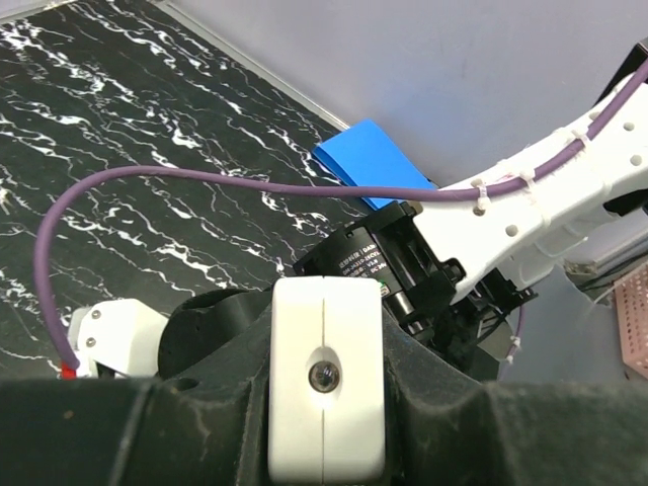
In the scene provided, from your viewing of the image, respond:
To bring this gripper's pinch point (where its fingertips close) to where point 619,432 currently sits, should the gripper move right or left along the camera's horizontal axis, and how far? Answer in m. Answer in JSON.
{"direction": "right", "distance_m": 0.020}

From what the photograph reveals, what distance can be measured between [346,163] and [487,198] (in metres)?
0.480

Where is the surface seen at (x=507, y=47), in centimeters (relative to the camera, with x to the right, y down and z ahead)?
(28.3, -30.1, 66.2)

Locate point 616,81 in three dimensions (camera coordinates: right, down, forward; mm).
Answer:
(195, -108, 284)

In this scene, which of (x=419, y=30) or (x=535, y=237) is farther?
(x=419, y=30)

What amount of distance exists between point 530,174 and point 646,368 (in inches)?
27.13

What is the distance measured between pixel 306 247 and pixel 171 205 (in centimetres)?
18.3

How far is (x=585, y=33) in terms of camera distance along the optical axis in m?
0.611

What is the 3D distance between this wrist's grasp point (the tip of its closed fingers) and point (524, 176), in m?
0.167

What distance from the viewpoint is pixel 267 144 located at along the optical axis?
695 mm

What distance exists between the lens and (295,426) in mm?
68

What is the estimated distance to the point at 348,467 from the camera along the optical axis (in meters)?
0.068

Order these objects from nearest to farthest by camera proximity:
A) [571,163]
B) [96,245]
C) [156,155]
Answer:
1. [571,163]
2. [96,245]
3. [156,155]

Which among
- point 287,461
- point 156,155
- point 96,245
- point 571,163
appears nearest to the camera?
point 287,461

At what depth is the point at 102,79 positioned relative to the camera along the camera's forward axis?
62.9 centimetres

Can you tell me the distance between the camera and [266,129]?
71.3 centimetres

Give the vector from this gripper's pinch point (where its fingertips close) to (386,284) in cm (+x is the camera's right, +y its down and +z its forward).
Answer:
(3.4, 0.4, 9.8)

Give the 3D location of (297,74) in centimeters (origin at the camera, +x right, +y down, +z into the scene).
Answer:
(-5.0, -32.2, 83.9)

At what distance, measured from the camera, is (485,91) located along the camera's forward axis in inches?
28.28

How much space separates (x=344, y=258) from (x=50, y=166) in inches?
17.02

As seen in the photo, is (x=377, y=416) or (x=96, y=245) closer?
(x=377, y=416)

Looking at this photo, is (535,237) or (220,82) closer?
(535,237)

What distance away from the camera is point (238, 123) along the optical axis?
2.275 feet

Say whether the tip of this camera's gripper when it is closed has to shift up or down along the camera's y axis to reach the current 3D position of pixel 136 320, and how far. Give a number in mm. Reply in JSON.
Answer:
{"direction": "down", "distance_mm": 31}

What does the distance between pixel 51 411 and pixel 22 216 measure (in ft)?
1.727

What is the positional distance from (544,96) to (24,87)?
74.5 cm

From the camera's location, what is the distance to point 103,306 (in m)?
0.290
